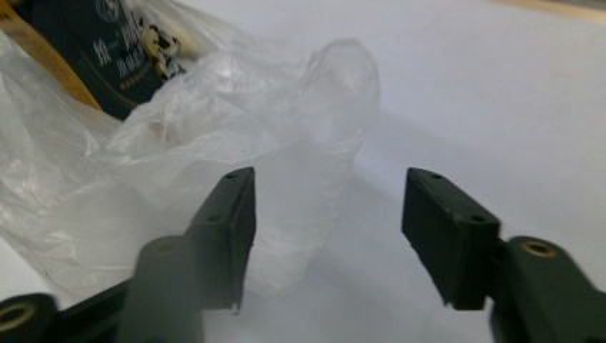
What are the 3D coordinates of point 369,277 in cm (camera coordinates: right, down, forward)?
(3.3, 5.3, 15.3)

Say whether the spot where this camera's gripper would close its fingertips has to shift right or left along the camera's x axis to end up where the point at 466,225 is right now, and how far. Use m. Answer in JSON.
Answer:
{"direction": "right", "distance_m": 0.027}

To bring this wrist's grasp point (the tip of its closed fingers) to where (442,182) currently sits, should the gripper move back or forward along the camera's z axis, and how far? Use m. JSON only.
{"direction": "back", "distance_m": 0.023}

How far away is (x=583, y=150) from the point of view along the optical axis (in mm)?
183

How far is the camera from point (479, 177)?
180 millimetres

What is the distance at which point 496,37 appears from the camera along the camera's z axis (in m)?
0.260

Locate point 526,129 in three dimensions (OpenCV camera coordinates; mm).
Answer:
(144, -27, 198)

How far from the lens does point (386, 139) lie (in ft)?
0.677

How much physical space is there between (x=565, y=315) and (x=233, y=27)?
1.110 ft

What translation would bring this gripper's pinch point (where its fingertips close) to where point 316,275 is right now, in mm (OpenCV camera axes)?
(-2, 46, 45)

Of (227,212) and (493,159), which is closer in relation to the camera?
(227,212)

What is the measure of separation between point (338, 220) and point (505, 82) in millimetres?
168

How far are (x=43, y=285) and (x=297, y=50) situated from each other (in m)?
0.246

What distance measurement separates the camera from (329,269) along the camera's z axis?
0.518 feet

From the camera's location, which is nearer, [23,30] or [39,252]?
[23,30]

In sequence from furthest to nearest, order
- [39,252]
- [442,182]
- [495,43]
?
1. [495,43]
2. [39,252]
3. [442,182]

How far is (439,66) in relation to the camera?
24.5cm

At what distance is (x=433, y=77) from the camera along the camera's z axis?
9.38 inches

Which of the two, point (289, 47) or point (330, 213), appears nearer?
point (330, 213)

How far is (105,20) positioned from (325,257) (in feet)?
0.514

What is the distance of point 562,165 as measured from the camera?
179 millimetres

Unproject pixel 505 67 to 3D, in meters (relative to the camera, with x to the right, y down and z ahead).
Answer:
(0.155, -0.079, 0.236)

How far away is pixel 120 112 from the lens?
173 millimetres

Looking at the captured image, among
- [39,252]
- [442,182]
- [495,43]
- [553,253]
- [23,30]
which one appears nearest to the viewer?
[553,253]

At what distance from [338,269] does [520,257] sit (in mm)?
105

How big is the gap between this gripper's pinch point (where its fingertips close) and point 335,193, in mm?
71

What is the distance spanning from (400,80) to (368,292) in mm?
164
